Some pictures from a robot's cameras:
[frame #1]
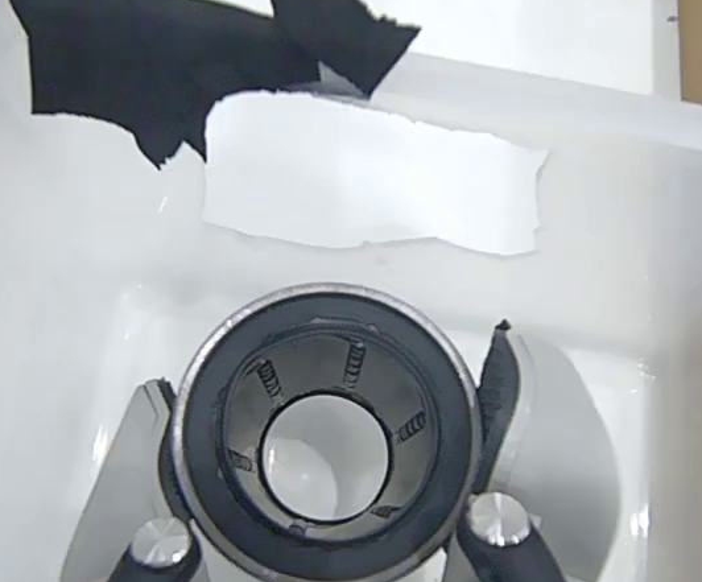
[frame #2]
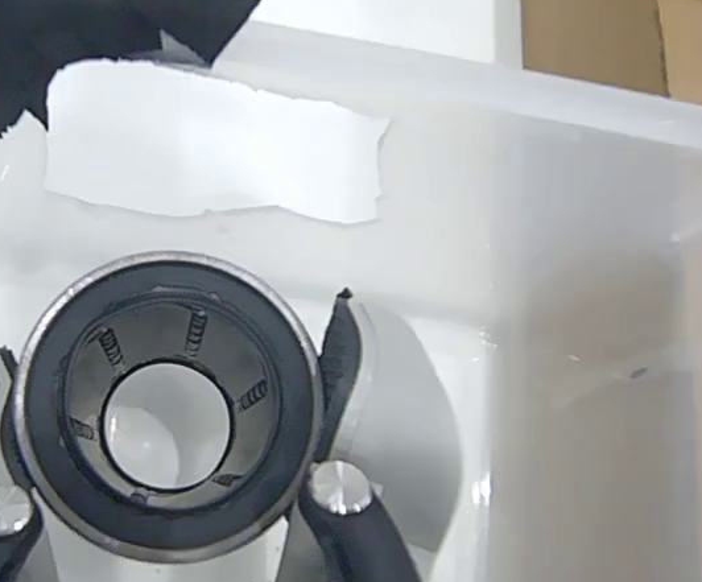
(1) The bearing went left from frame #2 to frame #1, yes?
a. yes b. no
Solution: b.
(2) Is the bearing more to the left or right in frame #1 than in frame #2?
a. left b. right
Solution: b.
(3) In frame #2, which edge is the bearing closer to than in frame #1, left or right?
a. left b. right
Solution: a.
